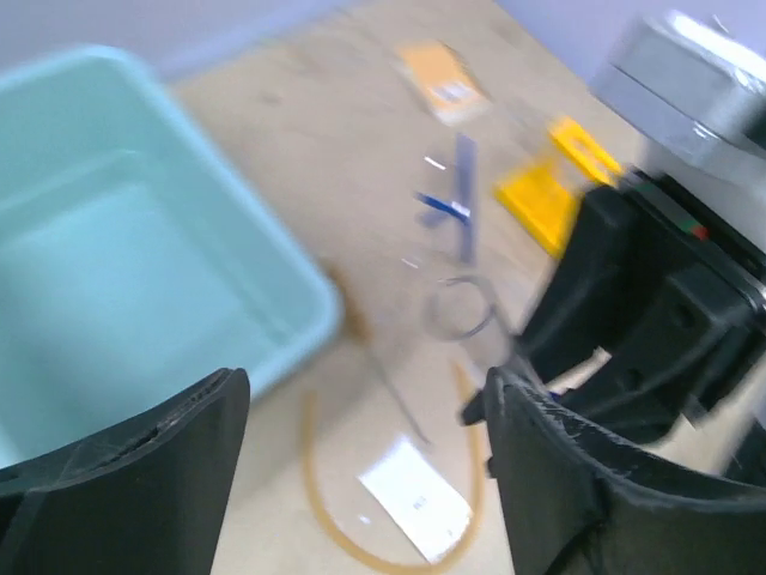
Query: Looking at the image, is the teal bin located at x=97, y=274 situated on the gripper's left or right? Answer in a sentence.
Result: It's left for the teal bin located at x=97, y=274.
Query: Estimate the distance between the camera and the teal bin located at x=97, y=274. Tell me briefly.
Result: Close to 45 cm.
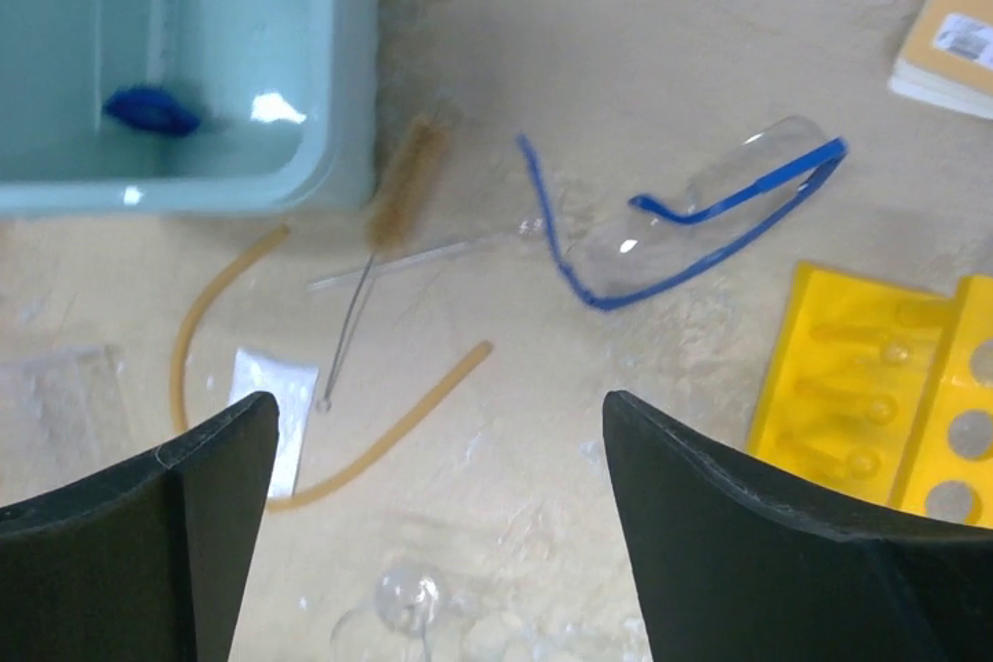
Query: Looking at the image, is the teal bin located at x=18, y=151 situated on the gripper's left or right? Answer in a sentence.
Result: It's left for the teal bin located at x=18, y=151.
Query: Estimate the distance between the camera and the teal bin located at x=18, y=151. Tell me briefly.
Result: Close to 32 cm.
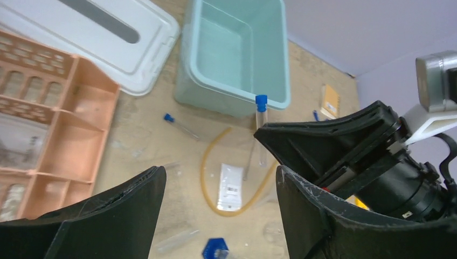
Query: Looking at the image, is the white lid located at x=121, y=32 situated on the gripper's left or right? Answer in a sentence.
Result: It's left for the white lid located at x=121, y=32.
Query: Estimate the distance between the camera and the peach plastic organizer tray located at x=70, y=121. Tell me briefly.
Result: Close to 32 cm.
